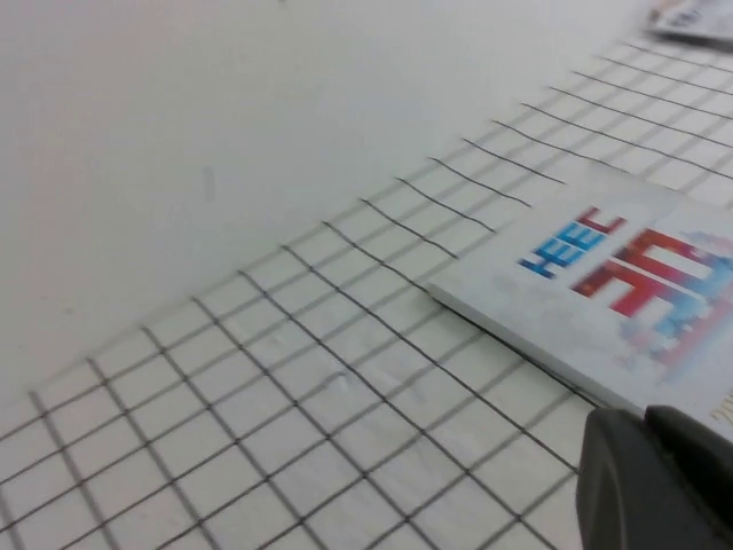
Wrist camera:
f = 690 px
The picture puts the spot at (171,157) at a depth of 50 centimeters.
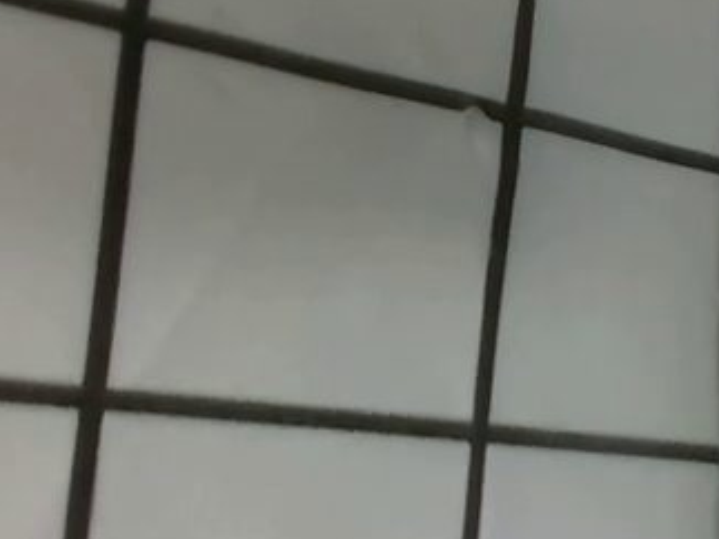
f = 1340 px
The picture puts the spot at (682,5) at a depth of 20 centimeters.
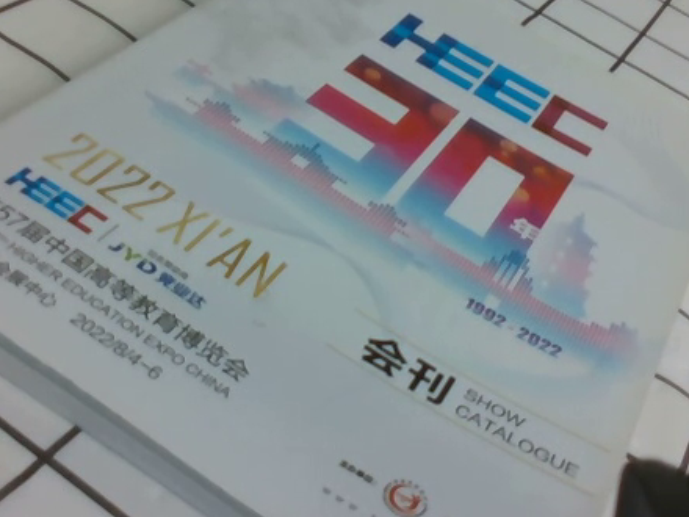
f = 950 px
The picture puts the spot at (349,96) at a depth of 36 centimeters.
